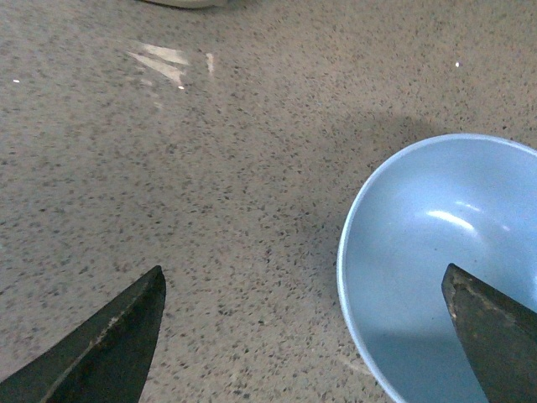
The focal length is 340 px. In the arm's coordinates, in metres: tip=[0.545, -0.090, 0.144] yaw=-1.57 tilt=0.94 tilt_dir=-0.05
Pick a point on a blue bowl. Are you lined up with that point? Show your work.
Blue bowl: pixel (451, 199)
Going straight down, the gripper lands at: (268, 311)
Error right in the picture ≈ 0.100 m
Error up in the picture ≈ 0.060 m
Picture right, in the arm's axes = (cos(yaw), sin(yaw)) = (cos(-1.57), sin(-1.57)) = (0.001, -1.000)
Picture up, in the arm's axes = (-sin(yaw), cos(yaw)) = (1.000, 0.001)
Move = error right · picture right + error up · picture up = 0.100 · (0.001, -1.000) + 0.060 · (1.000, 0.001) = (0.060, -0.100) m
New position = tip + move = (0.545, -0.090) + (0.060, -0.100) = (0.605, -0.190) m
Length of the move = √(0.060² + (-0.100)²) = 0.117 m
Lined up (within 0.02 m)? 0.117 ≥ 0.02, so no
